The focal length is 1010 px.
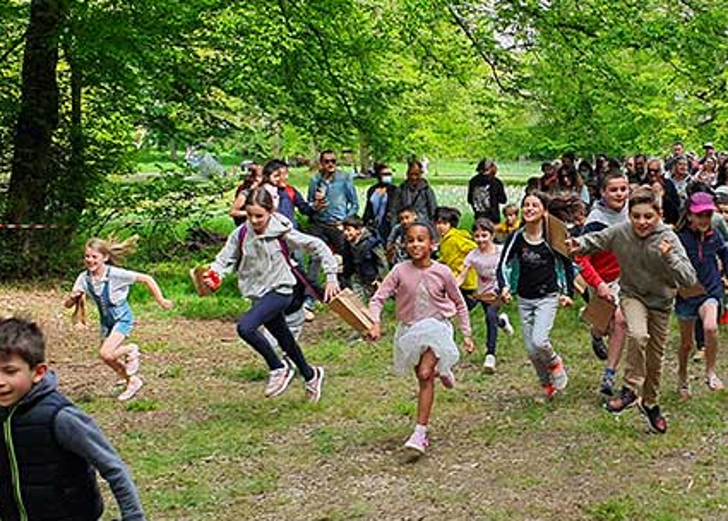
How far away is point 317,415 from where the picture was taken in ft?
29.6

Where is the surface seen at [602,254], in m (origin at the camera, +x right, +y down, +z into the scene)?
(2.26, -0.06, 9.62)

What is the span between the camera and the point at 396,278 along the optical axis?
7.86 meters

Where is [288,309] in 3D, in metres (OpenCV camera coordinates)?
(-0.69, 0.45, 9.26)

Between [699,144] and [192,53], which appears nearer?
[192,53]

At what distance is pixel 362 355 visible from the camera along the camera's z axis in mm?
11571

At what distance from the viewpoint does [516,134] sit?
29.2 m

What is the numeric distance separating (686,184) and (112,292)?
31.9ft

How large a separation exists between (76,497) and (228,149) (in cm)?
1354

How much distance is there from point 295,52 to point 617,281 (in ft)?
27.0

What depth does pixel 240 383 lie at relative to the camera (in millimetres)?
10472

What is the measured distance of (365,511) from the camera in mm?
6623

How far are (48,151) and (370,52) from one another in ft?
18.4

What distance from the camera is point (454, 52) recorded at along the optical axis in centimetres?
1630

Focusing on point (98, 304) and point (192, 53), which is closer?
point (98, 304)

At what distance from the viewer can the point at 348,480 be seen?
724 centimetres

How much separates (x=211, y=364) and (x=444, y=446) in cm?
422

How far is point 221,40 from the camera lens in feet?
53.1

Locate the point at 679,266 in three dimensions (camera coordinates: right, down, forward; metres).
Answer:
(2.45, 0.05, 7.89)

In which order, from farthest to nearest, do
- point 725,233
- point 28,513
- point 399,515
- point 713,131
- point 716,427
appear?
point 713,131
point 725,233
point 716,427
point 399,515
point 28,513

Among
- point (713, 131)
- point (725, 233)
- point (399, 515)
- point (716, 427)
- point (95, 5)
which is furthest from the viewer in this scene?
point (713, 131)

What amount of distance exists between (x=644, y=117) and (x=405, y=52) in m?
8.40

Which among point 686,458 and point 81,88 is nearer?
point 686,458
